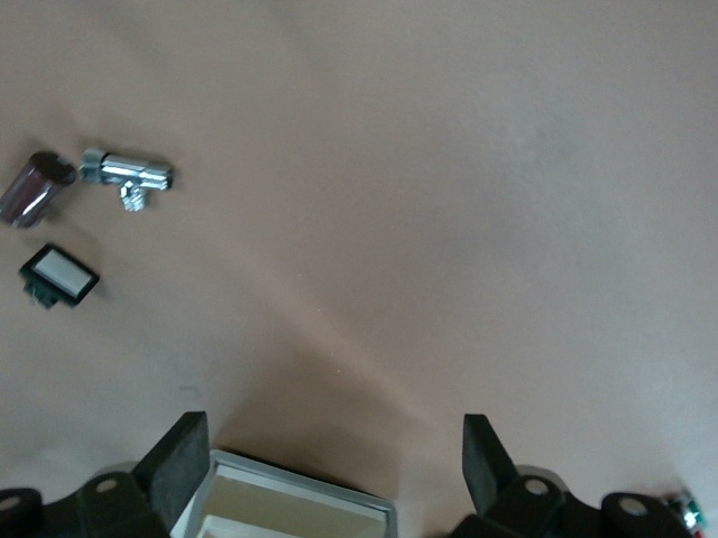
From this vantage point, how far off is pixel (244, 39)? Round it.
I'd say 27 centimetres.
Measure pixel (244, 39) to pixel (660, 123), straight line. Round it.
I get 28 centimetres.
closest to cam between pixel (660, 123) and pixel (276, 381)?
Pixel (660, 123).
Which object lies further away from the lens, pixel (506, 135) or pixel (126, 454)?
Pixel (126, 454), it's more distant.
Please report the distance between the lens and pixel (92, 70). Round it.
28 centimetres from the camera.
From the camera, how far is pixel (553, 205)? Round it.
Around 33 centimetres.
How far are pixel (506, 135) and pixel (126, 454) from each other? Round it.
Roughly 61 centimetres in a straight line.
